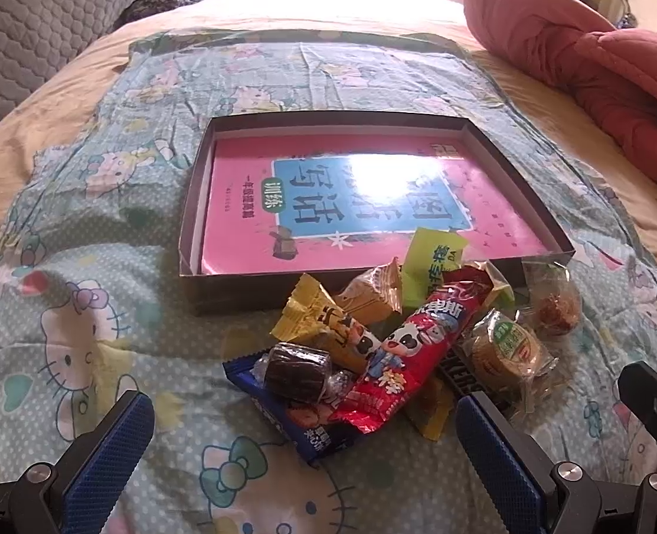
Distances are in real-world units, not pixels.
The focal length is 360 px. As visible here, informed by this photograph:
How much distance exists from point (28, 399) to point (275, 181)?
267mm

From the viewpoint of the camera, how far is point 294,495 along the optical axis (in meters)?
0.154

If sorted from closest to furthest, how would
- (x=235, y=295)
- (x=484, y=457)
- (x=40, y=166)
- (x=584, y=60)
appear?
(x=484, y=457) → (x=235, y=295) → (x=40, y=166) → (x=584, y=60)

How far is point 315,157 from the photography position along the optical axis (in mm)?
351

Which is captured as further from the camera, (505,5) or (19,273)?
(505,5)

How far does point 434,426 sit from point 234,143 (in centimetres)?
31.9

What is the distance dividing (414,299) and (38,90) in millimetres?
762

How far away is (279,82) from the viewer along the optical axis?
0.476 metres

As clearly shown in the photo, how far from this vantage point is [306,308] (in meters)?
0.191

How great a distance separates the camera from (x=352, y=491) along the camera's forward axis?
6.27 inches

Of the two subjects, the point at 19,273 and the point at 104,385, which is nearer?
the point at 104,385

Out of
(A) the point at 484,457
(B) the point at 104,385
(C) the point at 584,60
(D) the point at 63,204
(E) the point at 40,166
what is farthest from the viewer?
(C) the point at 584,60

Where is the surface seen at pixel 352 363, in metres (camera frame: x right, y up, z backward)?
(0.013, -0.049, -0.181)

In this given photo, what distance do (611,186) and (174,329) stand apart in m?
0.581

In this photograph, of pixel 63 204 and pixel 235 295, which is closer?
pixel 235 295

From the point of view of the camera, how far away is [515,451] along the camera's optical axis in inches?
2.92

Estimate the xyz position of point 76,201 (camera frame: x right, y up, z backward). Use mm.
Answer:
(-234, 65, -278)

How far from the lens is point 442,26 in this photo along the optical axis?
857 millimetres

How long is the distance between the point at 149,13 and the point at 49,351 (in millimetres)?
1149

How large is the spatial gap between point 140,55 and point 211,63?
0.163m

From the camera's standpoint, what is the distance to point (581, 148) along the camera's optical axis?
0.476 m

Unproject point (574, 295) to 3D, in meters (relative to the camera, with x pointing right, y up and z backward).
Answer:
(0.178, -0.018, -0.220)

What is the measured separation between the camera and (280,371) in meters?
0.163
